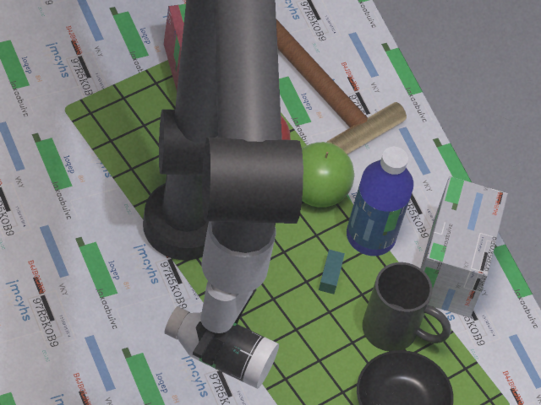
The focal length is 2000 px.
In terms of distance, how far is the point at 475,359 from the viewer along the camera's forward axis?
234.6 cm

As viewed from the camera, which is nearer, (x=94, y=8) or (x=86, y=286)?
(x=86, y=286)

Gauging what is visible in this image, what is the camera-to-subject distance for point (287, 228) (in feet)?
7.923

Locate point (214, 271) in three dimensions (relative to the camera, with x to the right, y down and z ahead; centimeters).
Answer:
(-5.1, 6.3, 182.0)

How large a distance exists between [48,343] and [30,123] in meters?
0.310

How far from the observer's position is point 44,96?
97.57 inches

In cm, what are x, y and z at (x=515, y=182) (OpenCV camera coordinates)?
(42.1, -3.4, 343.9)

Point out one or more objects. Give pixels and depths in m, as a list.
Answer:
- mug (401, 309): 2.262 m

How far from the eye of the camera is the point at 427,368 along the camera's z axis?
90.96 inches

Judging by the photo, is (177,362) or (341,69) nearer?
(177,362)

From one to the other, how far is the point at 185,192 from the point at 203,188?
1.705 feet

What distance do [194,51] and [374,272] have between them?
41.6cm

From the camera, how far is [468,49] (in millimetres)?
3590

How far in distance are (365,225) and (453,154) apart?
206mm

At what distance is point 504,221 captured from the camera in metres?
3.392

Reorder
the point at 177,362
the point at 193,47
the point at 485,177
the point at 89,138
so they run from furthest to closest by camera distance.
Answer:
the point at 485,177 > the point at 89,138 > the point at 177,362 > the point at 193,47

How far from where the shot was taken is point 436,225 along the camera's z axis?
2.326 metres

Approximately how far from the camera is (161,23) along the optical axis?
8.414 ft
